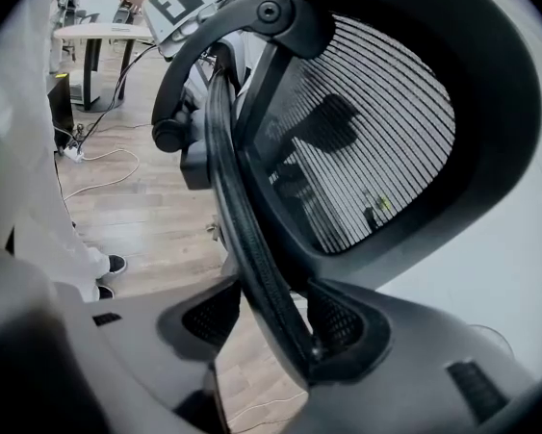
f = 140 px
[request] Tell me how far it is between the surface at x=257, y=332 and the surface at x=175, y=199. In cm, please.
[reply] 117.1
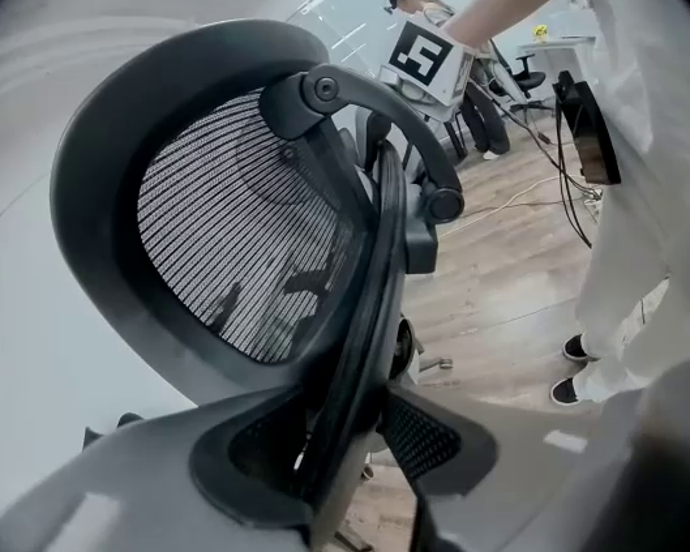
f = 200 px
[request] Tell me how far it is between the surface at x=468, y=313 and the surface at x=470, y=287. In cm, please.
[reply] 16.6
